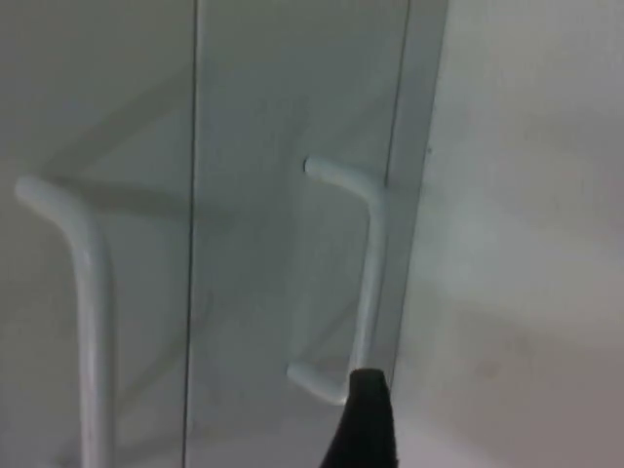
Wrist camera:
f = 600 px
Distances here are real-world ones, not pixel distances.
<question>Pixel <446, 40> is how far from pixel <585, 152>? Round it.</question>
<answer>It's about 2 inches.</answer>
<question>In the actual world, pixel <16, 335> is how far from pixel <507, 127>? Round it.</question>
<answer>Somewhere around 6 inches.</answer>
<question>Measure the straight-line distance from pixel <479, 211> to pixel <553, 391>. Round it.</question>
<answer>Roughly 2 inches in a straight line.</answer>
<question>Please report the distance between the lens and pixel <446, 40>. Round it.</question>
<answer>I'd say 7 inches.</answer>
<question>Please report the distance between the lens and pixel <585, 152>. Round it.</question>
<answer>Approximately 6 inches.</answer>
